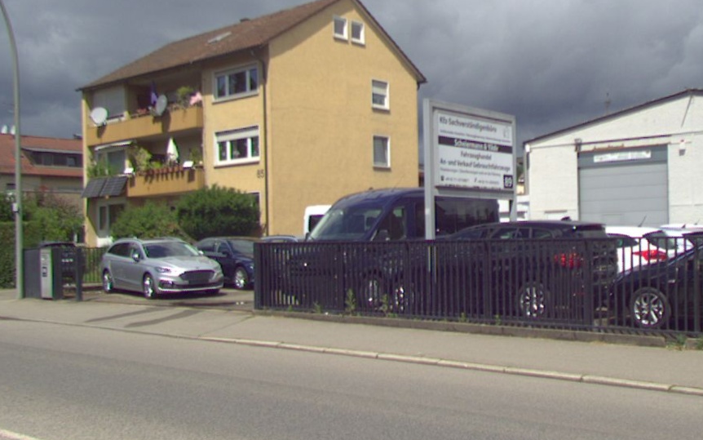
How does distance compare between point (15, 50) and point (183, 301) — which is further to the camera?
point (15, 50)

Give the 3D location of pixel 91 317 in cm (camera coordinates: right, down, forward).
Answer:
(-540, 201, 1764)

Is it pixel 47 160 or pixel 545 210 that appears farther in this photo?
pixel 47 160

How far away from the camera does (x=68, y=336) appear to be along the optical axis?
14391mm

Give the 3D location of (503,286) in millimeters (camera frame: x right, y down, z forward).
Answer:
(2299, 961, 12084)

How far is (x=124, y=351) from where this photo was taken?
40.4ft

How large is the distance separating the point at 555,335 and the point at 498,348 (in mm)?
1009

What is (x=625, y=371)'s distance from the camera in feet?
28.8

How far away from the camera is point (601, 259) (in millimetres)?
10859

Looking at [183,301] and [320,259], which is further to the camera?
[183,301]

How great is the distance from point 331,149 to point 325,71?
3.38m

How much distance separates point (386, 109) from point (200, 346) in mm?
28092

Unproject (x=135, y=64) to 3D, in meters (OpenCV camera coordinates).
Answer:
(-11.73, -8.25, 46.02)

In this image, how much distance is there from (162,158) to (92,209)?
17.0 feet

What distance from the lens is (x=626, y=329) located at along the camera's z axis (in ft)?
34.8

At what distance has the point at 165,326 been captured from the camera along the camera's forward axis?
1557 cm

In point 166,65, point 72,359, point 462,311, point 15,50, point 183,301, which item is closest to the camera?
point 72,359

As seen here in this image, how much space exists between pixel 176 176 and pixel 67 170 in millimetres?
35856

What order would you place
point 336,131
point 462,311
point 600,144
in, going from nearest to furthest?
point 462,311 → point 600,144 → point 336,131

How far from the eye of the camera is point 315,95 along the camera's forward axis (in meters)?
36.0

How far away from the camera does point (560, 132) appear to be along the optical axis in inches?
1350

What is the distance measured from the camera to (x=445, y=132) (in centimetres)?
1394

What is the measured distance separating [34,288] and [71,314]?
4.14m
